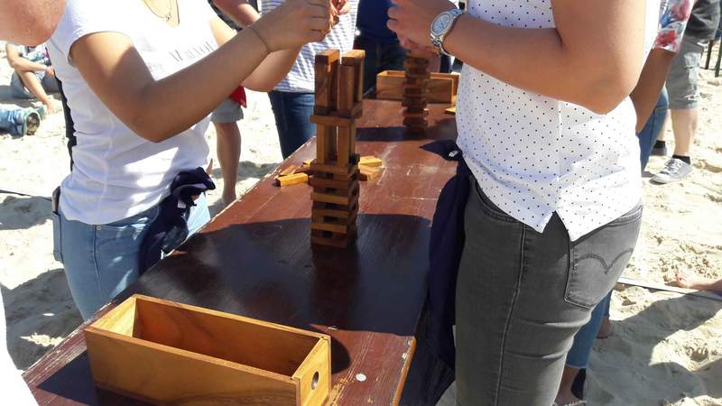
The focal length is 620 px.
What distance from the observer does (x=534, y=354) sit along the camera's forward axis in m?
1.16

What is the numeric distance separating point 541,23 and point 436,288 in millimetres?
555

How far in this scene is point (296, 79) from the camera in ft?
8.12

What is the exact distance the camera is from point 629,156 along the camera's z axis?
1078 millimetres

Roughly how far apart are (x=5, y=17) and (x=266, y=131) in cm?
463

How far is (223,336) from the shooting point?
1002 millimetres

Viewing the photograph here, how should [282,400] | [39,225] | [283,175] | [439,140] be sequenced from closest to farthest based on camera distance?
[282,400]
[283,175]
[439,140]
[39,225]

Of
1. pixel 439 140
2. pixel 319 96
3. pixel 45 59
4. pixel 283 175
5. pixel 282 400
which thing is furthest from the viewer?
pixel 45 59

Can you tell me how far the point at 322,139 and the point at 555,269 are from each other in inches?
23.8

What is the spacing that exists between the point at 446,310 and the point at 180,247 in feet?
2.04

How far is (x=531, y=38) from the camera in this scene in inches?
38.1

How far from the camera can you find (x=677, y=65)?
390 cm

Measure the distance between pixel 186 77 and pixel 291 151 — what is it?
1384 millimetres

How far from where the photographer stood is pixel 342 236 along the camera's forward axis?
4.82 feet

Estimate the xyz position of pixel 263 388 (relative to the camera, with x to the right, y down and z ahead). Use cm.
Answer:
(-14, 26, 87)

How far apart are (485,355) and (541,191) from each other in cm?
35

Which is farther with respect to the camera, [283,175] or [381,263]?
[283,175]

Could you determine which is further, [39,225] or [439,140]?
[39,225]

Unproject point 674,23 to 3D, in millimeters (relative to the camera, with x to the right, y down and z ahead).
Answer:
(882, -507, 1735)

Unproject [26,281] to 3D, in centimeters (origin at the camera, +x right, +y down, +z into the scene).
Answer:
(-167, 39, 308)

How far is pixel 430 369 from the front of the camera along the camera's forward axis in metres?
1.60

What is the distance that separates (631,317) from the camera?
109 inches
